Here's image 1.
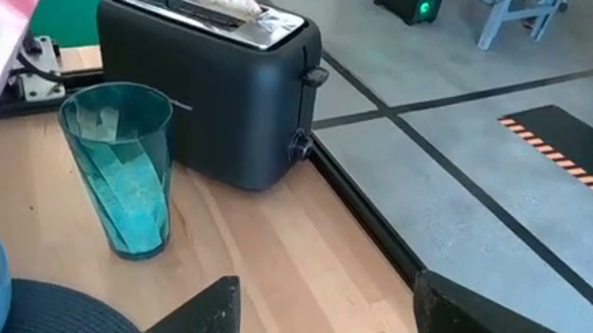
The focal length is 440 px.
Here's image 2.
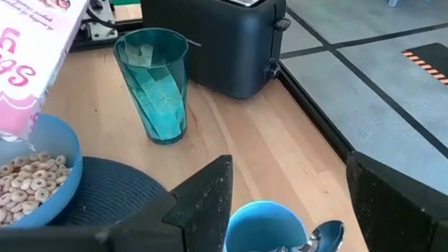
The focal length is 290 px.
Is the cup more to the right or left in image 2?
left
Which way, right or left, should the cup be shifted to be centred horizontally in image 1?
right
